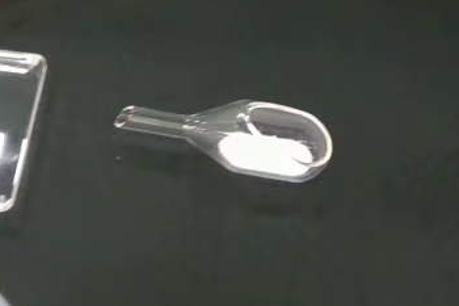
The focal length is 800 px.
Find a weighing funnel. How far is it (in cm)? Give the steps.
Location: (259, 143)
Opposite edges: (120, 114), (331, 152)
Size in the image = √((331 - 120)² + (152 - 114)²) = 214 px
Physical size ≈ 10.9 cm
Depth = focal length × physical size / size in the image = 800 × 10.9 / 214 = 40.7 cm
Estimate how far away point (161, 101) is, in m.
0.415
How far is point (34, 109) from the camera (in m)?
0.405
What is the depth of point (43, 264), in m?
0.361
